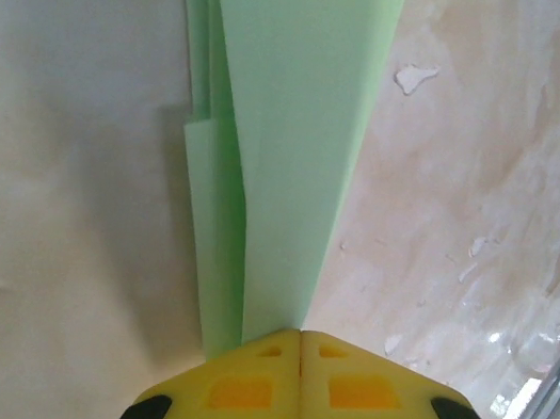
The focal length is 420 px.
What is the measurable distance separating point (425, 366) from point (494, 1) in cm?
11.7

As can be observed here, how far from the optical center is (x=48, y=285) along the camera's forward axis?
0.213ft

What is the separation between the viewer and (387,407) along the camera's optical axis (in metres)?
0.070

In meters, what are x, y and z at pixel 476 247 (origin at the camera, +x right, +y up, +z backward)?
(0.069, -0.013, -0.144)

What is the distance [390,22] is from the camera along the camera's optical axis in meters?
0.087

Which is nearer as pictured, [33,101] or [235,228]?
[33,101]

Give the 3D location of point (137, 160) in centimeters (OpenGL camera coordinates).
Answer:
(-2.3, 0.8, -6.8)

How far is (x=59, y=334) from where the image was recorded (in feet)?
0.224

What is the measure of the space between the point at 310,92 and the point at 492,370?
0.169 m

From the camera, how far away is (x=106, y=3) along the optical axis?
0.193ft

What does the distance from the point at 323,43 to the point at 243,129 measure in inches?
0.85

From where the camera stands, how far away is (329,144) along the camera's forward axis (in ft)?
0.267

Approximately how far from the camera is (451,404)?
0.062 meters

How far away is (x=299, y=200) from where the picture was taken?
0.267ft

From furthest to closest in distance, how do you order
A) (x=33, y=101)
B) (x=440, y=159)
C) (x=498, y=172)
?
(x=498, y=172) → (x=440, y=159) → (x=33, y=101)

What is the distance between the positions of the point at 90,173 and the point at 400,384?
0.060 metres

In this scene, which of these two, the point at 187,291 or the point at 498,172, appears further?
the point at 498,172

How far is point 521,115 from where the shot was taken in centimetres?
13.7

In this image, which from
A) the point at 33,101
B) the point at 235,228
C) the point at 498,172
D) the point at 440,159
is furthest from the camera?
the point at 498,172

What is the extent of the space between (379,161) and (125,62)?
2.44 inches

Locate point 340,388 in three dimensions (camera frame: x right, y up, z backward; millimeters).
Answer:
(11, -31, -73)

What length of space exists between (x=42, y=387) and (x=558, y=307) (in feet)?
0.789

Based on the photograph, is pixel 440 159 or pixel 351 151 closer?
pixel 351 151
